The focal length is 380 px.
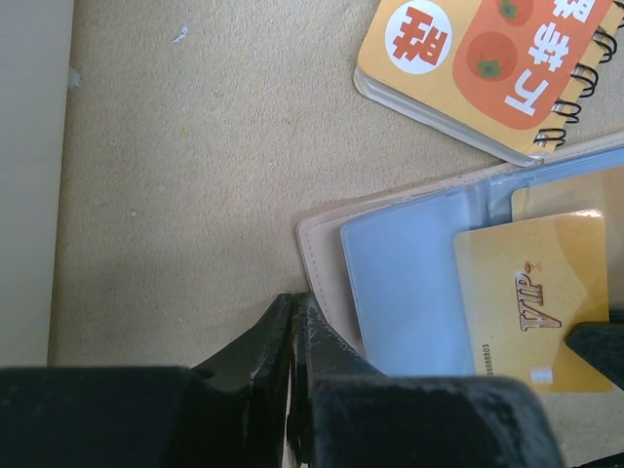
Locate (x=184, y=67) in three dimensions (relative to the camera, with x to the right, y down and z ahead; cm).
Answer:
(-4.3, -5.5, 12.3)

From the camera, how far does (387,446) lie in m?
0.030

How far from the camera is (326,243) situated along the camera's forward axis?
147 mm

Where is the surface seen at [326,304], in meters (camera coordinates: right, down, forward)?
(0.004, 0.027, 0.154)

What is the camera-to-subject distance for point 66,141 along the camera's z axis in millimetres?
123

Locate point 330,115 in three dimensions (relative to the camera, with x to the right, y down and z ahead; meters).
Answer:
(0.005, -0.043, 0.134)

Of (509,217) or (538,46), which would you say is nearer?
(538,46)

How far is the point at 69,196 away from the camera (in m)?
0.128

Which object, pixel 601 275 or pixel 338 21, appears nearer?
pixel 338 21

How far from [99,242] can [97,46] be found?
64mm

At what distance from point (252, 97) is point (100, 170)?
0.186ft

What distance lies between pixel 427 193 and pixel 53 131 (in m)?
0.130

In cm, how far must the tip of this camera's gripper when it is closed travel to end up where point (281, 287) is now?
0.8

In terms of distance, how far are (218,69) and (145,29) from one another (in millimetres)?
25

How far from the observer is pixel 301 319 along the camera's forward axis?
11.4cm

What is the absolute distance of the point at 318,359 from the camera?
8.4 centimetres

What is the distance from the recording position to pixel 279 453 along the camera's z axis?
0.087m

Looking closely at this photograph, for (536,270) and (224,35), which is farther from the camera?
(536,270)

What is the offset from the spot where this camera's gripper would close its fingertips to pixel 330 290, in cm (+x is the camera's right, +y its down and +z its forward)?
(1.3, -0.4, 0.4)

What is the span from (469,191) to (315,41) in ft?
0.263

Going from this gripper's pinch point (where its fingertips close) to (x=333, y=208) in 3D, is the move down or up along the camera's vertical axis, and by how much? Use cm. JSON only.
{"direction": "up", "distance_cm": 3.6}

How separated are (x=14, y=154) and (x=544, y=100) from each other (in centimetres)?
17.8

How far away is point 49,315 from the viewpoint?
0.446 feet

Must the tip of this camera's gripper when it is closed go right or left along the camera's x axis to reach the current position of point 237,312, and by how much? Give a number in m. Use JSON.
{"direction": "left", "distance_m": 0.023}

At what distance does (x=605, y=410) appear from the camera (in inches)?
7.89
